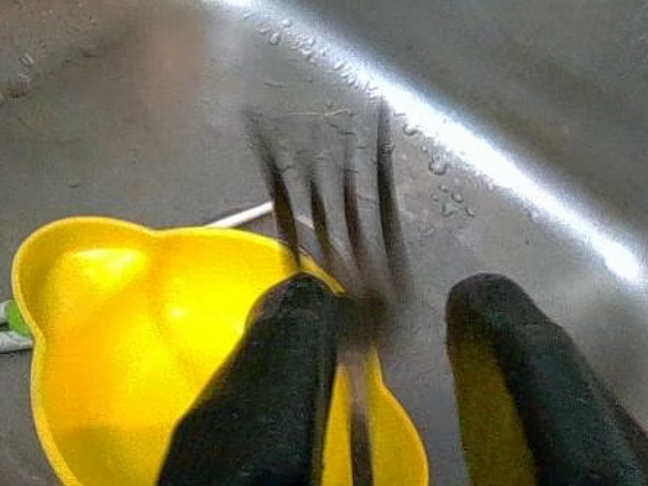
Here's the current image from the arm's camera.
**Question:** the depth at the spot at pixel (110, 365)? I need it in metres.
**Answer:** Roughly 0.201 metres.

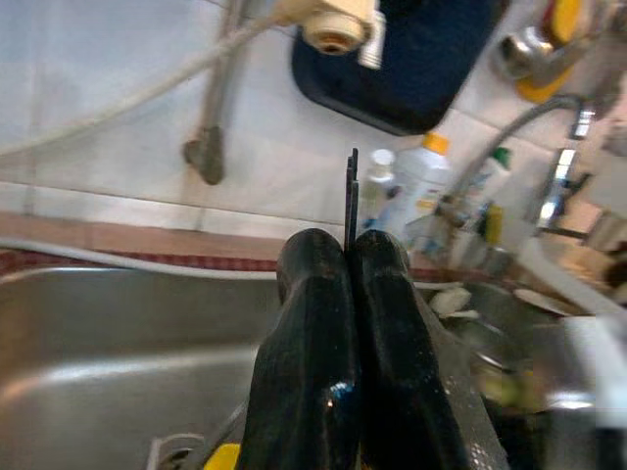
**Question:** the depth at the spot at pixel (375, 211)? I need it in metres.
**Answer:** Roughly 0.537 metres.

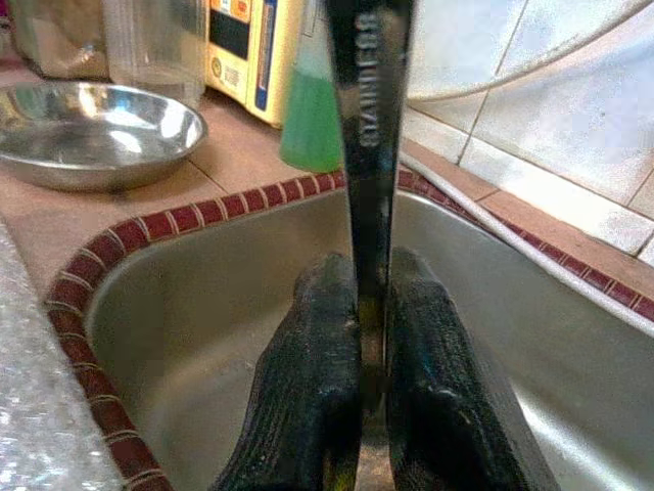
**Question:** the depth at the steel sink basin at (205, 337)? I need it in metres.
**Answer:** Roughly 0.341 metres.

